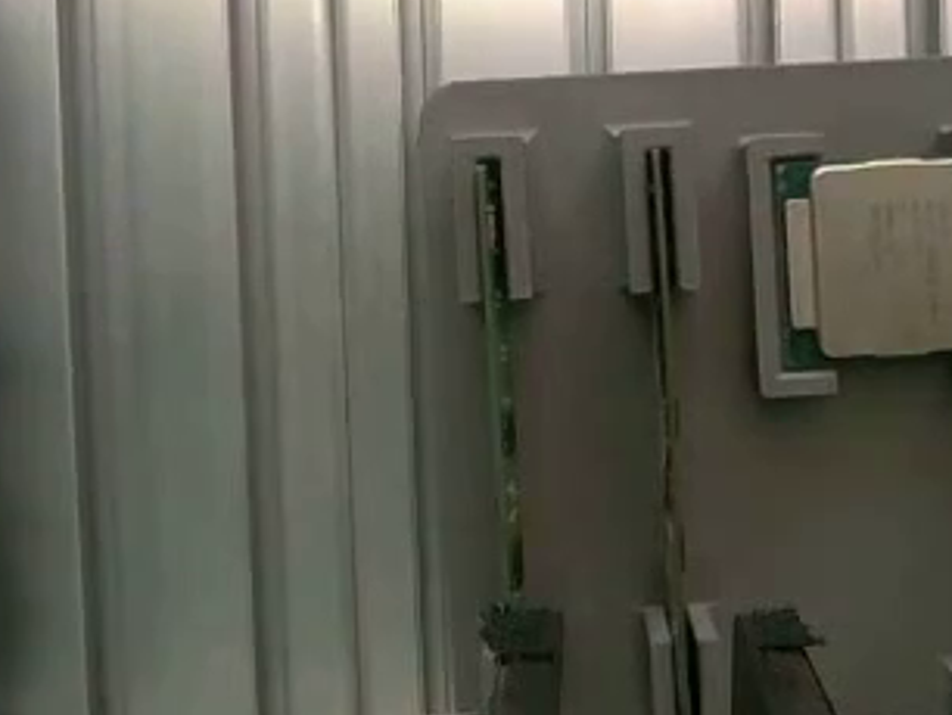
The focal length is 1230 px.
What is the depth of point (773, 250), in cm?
27.3
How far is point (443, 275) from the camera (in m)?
0.285
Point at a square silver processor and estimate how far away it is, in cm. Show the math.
Pixel: (900, 247)
Edge pixels: (896, 160), (903, 355)
Size in the image = sqrt((903 - 896)^2 + (355 - 160)^2) = 195 px
True size ≈ 4.3 cm
Depth = focal length * true size / size in the image = 1230 * 4.3 / 195 = 27.1 cm
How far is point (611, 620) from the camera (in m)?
0.283
